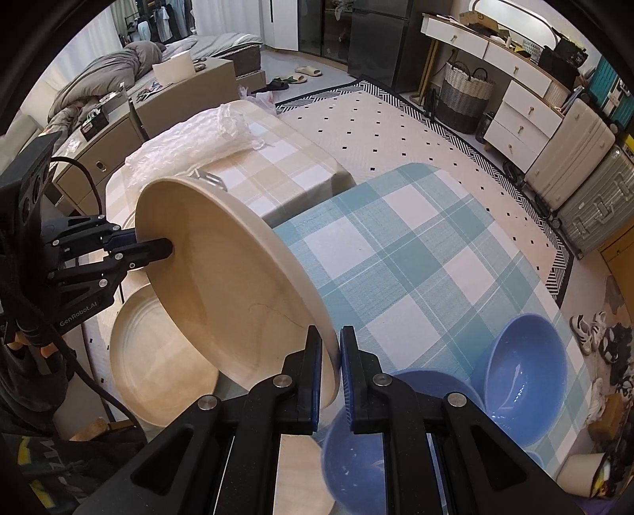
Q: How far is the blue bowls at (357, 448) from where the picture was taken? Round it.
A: 20 centimeters
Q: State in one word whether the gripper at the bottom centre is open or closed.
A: Closed
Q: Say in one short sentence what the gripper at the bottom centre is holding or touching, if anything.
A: It is at the rim of a large beige round dish.
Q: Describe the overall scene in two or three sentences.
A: A robot is working in a lived-in room, with tables covered in checked cloths in front of it and beige and blue dishes on and around them. Behind the tables are a dotted rug, a white desk with drawers, suitcases and a bed with rumpled grey bedding. Several pairs of shoes are on the floor.
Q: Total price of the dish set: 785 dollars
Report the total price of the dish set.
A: 785 dollars
